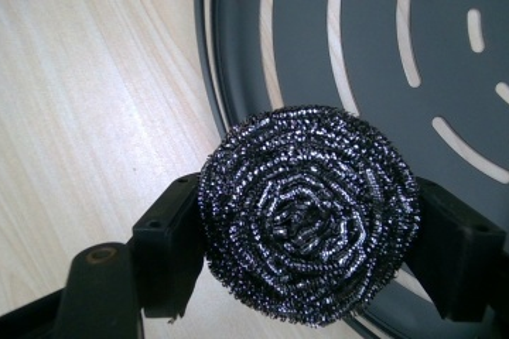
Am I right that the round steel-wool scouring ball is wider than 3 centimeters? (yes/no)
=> Yes.
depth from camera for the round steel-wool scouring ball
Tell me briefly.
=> Roughly 7.4 centimeters.
